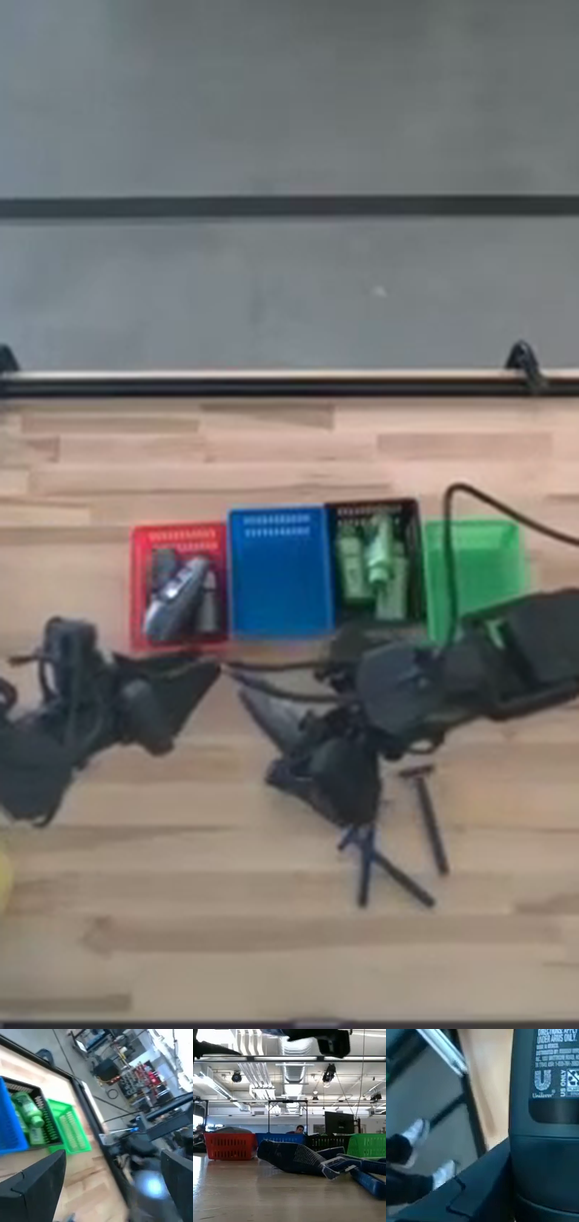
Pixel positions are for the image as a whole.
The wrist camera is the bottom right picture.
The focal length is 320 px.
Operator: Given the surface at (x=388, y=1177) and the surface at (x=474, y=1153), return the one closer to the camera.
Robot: That's the surface at (x=474, y=1153).
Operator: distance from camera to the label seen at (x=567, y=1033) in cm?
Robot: Looks like 7.0 centimeters.
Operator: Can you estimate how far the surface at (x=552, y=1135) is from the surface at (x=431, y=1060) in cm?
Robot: 53.7 centimeters or so.
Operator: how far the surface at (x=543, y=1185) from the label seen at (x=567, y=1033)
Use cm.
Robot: Estimated: 3.6 centimeters.
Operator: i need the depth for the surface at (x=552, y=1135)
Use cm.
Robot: Roughly 7.2 centimeters from the viewpoint.
